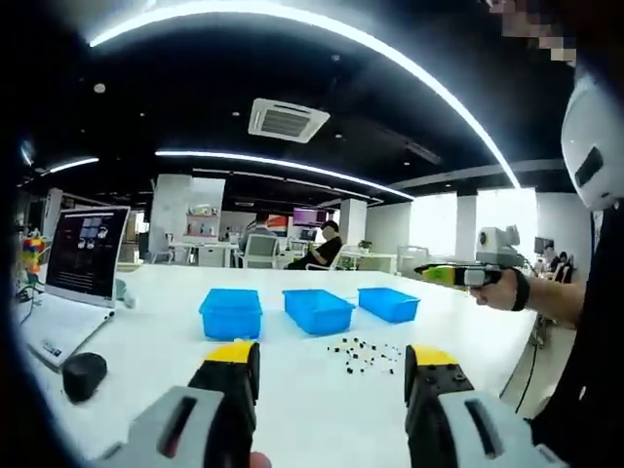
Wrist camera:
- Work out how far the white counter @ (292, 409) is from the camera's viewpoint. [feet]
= 0.6
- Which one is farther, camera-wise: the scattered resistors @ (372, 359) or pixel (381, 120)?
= pixel (381, 120)
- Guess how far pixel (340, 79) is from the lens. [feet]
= 5.1
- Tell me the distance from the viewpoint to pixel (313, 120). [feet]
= 7.1
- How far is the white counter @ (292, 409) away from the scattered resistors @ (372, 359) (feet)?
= 0.6
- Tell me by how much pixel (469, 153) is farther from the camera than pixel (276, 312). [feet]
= 6.5
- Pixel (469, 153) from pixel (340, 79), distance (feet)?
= 7.8
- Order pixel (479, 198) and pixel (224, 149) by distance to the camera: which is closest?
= pixel (224, 149)
